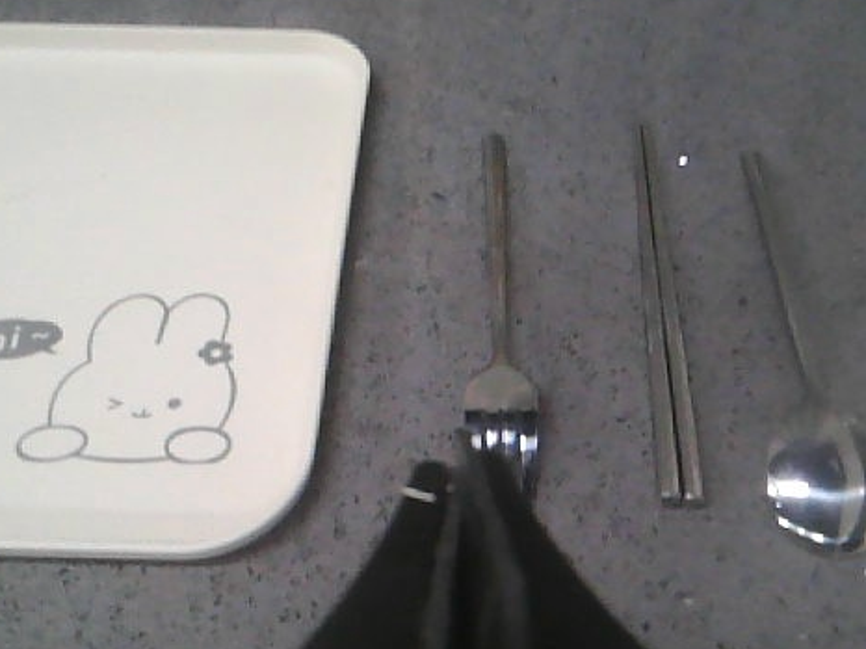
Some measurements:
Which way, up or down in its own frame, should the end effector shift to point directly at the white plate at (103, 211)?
It's down in the gripper's frame.
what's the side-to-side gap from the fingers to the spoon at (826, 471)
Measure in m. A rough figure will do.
Looks like 0.12 meters right.
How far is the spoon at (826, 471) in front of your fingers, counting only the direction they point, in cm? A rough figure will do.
Still 15 centimeters.
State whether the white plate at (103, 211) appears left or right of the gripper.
From what I can see, left.
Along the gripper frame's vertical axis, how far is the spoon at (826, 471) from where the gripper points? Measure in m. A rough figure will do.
Go 0.09 meters down.
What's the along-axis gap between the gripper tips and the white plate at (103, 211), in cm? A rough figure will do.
About 25 centimeters.
